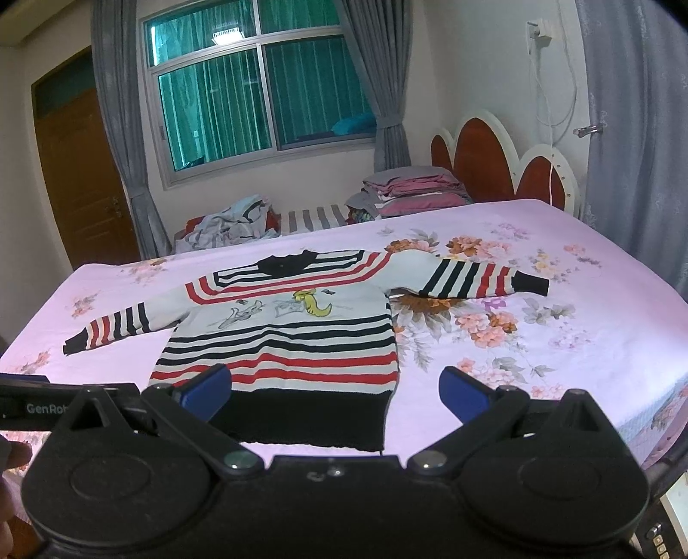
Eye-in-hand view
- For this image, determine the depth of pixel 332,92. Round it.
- ~2.0 m
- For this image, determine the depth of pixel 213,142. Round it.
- ~2.0 m
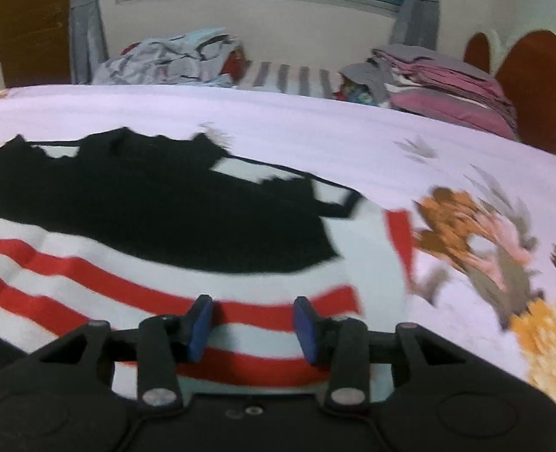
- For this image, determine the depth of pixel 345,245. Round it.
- ~0.2 m
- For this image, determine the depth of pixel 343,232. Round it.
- ~0.2 m
